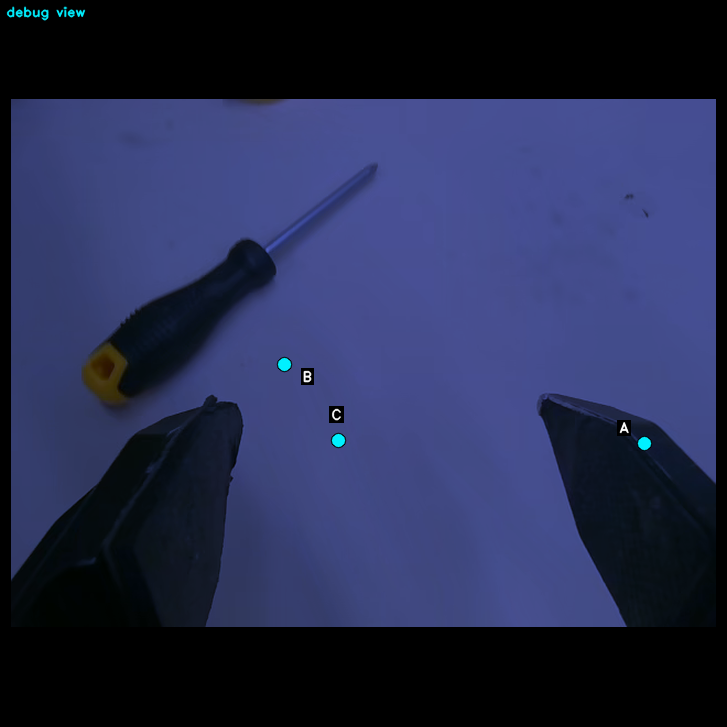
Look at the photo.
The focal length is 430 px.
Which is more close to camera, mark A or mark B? Mark A.
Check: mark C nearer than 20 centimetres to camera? Yes.
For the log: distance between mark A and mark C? 11.4 centimetres.
